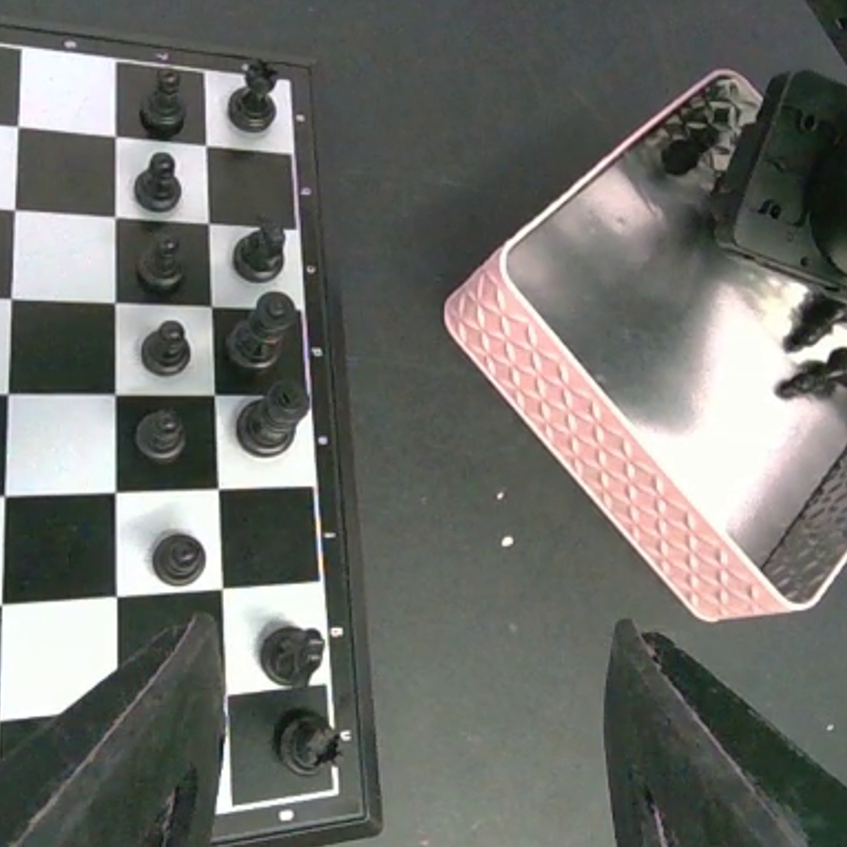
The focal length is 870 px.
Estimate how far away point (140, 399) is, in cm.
27.9
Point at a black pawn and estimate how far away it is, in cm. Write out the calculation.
Position in the image: (268, 421)
Edge pixels: (245, 448), (304, 389)
Size in the image = sqrt((304 - 245)**2 + (448 - 389)**2) = 83 px
True size ~ 2.7 cm
Distance = focal length * true size / size in the image = 870 * 2.7 / 83 = 28.3 cm
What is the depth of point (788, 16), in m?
0.482
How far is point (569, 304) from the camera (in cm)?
36.8
